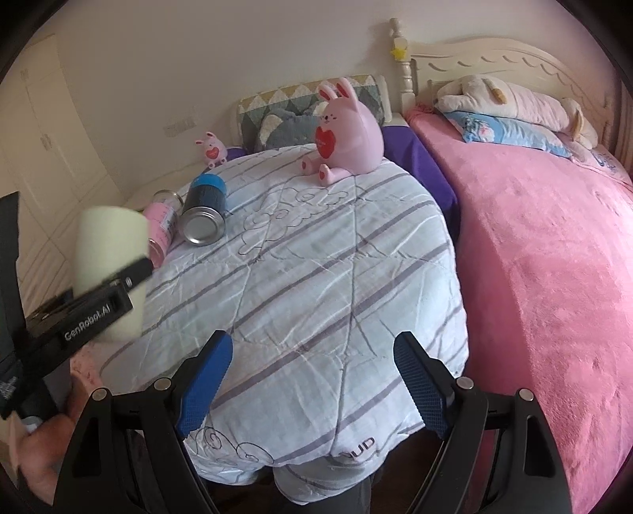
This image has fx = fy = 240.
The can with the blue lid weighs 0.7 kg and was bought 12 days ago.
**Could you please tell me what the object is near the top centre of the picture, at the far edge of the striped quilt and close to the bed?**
It is a shiny pink rabbit figure with a red heart on its front.

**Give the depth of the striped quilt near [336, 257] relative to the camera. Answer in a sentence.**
By my estimate, the striped quilt near [336, 257] is 9.4 inches from the camera.

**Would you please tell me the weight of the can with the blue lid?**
The can with the blue lid weighs 0.7 kg.

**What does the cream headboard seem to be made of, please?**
Painted wood, it seems.

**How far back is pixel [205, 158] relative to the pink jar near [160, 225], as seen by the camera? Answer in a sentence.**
Along the optical axis, pixel [205, 158] is offset behind the pink jar near [160, 225] by 23.5 inches.

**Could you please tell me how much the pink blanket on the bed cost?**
Sorry, the photo can't tell.

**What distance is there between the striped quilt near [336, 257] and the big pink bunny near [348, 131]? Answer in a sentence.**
The distance of the striped quilt near [336, 257] from the big pink bunny near [348, 131] is about 7.4 inches.

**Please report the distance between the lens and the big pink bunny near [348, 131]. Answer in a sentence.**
The big pink bunny near [348, 131] is at a depth of 11.5 inches.

